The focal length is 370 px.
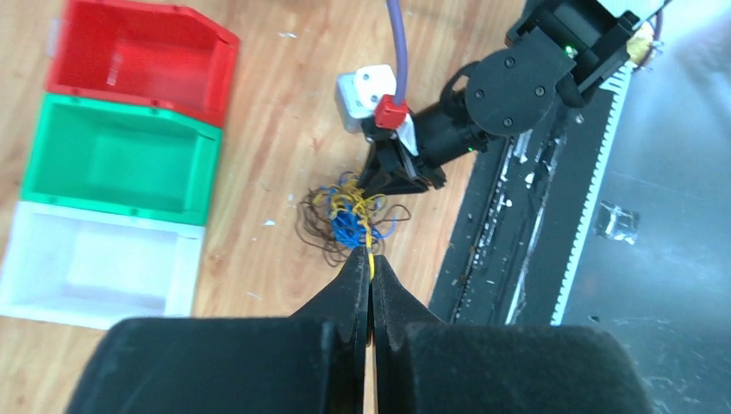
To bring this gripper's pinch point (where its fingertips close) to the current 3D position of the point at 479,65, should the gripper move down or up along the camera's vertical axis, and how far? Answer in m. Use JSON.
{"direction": "up", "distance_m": 0.116}

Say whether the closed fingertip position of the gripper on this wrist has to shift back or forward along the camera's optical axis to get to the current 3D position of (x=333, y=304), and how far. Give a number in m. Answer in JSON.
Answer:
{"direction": "back", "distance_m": 0.060}

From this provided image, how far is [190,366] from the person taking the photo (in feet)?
0.10

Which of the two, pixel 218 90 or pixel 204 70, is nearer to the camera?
pixel 218 90

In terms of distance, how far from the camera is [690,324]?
476 mm

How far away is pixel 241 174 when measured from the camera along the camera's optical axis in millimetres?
483

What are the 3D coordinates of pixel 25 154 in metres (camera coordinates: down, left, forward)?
(-0.073, 0.450, 0.478)

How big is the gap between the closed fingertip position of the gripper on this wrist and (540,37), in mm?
189

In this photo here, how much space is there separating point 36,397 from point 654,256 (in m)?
0.80

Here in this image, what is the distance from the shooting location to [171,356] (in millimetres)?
32

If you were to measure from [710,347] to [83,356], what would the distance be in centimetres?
79.6

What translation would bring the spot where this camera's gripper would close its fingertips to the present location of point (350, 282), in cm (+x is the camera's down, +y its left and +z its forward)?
(0.2, 0.5, -4.5)

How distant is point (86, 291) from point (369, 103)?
0.44 m

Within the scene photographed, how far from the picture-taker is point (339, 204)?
449mm

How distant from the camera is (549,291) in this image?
1.559 ft

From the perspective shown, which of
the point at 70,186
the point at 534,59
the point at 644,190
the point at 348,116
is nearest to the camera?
the point at 534,59

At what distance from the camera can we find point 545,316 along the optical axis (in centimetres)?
47.2

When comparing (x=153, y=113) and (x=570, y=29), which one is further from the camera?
(x=153, y=113)

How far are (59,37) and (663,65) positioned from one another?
2.484ft

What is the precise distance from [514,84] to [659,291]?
410 millimetres

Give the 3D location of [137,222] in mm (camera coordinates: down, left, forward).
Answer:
(12, 252, 396)

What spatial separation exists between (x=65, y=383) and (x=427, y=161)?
51.3 centimetres

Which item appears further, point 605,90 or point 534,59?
point 605,90

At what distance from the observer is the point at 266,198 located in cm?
48.1

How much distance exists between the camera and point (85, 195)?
470 mm

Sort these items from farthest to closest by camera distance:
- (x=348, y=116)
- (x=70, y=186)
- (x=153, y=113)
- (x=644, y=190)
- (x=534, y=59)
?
(x=644, y=190) > (x=70, y=186) > (x=153, y=113) > (x=348, y=116) > (x=534, y=59)

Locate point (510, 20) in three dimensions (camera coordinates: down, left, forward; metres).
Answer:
(-0.263, -0.192, 0.511)
